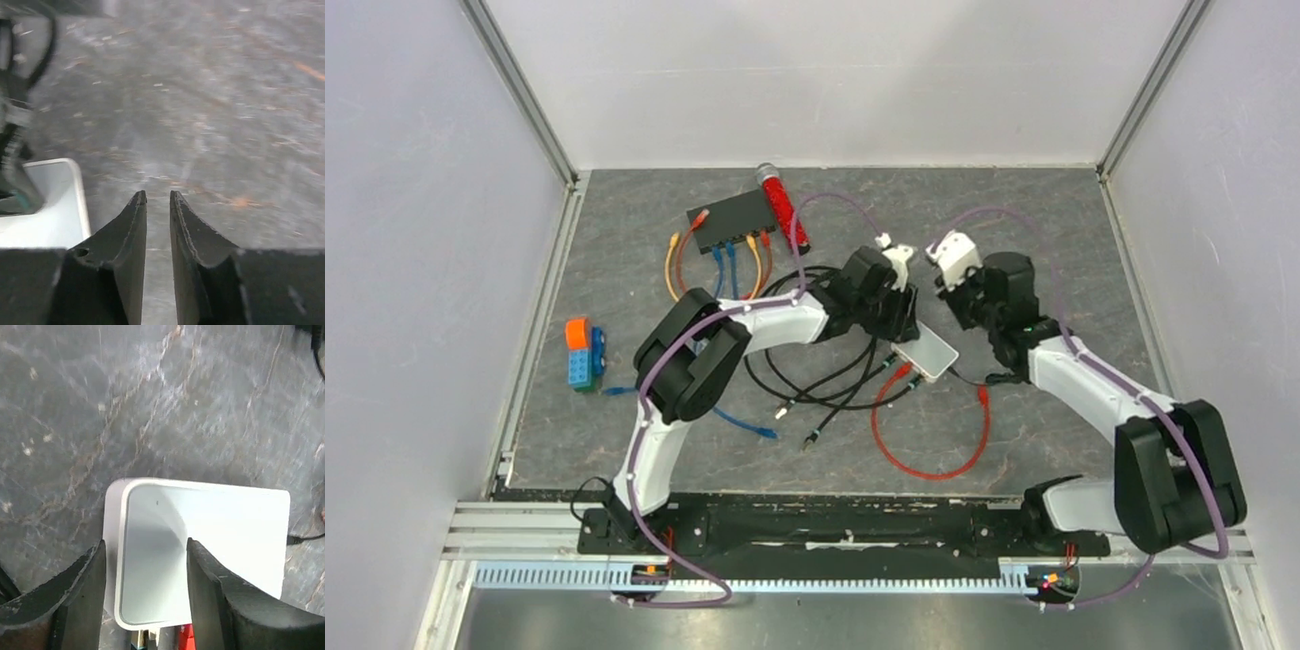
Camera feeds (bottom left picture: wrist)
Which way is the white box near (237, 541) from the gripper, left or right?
right

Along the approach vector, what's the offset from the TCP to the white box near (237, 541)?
1.4 centimeters

